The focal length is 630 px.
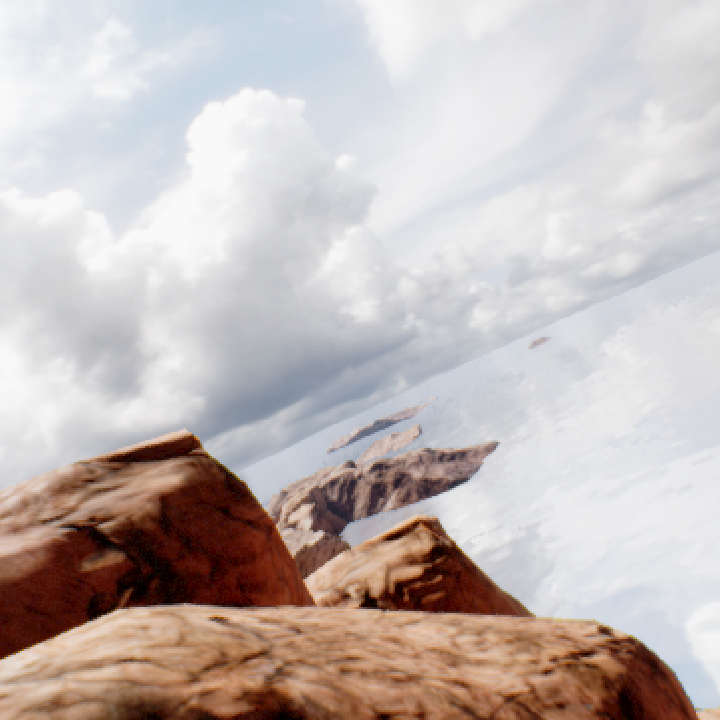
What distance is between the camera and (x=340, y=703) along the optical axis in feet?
22.1

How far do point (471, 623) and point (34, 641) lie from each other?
663 centimetres

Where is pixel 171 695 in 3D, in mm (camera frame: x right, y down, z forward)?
(-1664, 2905, 6055)

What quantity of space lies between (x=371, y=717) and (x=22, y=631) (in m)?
5.75

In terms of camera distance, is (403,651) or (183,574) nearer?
(403,651)

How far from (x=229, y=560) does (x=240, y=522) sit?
1.44 meters

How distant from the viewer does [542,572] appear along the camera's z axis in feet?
239

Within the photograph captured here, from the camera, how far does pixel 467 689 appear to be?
7.79 metres

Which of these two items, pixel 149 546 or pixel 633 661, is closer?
pixel 633 661

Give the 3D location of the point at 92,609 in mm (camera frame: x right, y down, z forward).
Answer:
(-4185, 3821, 10546)

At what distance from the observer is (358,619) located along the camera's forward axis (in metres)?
10.7

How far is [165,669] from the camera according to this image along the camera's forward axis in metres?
6.67

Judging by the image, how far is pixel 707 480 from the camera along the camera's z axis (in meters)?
75.1

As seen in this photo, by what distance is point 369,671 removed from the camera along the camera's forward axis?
7882mm

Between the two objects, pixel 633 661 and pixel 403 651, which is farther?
pixel 633 661

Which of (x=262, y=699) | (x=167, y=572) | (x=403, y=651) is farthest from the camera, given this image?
(x=167, y=572)

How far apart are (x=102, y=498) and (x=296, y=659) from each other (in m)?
7.89

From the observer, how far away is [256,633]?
888 centimetres

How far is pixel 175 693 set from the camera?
6.10 m

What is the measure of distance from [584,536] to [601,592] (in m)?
14.6

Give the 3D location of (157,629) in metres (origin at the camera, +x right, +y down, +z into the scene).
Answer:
(-2.39, 3.12, 8.01)

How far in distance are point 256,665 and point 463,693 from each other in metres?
2.33

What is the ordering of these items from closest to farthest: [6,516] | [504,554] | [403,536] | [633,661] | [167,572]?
[633,661] → [167,572] → [6,516] → [403,536] → [504,554]
